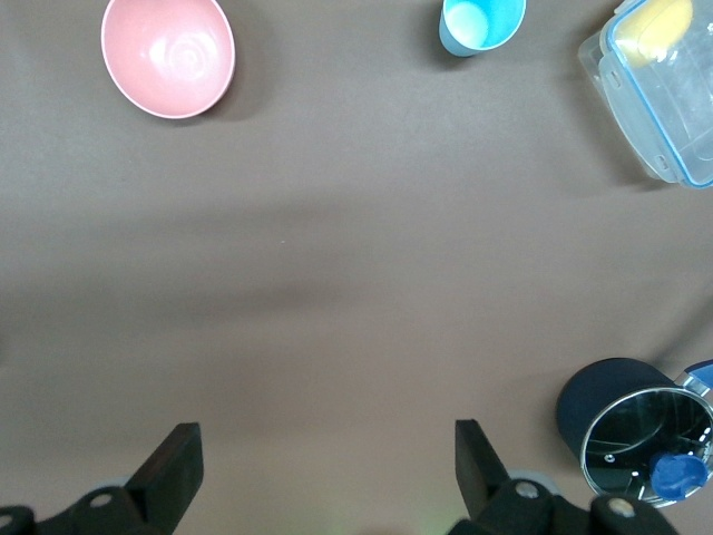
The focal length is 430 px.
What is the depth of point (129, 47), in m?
0.455
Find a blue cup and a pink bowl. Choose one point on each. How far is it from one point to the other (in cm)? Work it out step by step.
Blue cup: at (476, 27), depth ~ 47.1 cm
Pink bowl: at (169, 49), depth ~ 47.2 cm
Difference across the image ~ 33.9 cm
Depth difference = 47.2 - 47.1 = 0.1 cm
Total distance = sqrt(difference across the image**2 + depth difference**2) = sqrt(33.9**2 + 0.1**2) = 33.9 cm
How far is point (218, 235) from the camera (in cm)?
53.7
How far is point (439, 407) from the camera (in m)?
0.599
